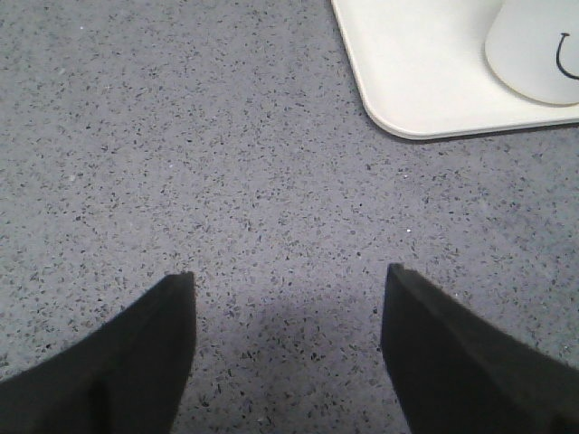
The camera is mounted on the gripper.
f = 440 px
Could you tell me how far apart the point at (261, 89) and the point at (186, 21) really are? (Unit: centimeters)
8.6 centimeters.
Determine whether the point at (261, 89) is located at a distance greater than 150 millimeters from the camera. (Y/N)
Y.
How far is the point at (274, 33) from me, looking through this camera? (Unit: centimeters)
33.2 centimeters.
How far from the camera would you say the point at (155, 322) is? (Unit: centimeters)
9.0 centimeters.
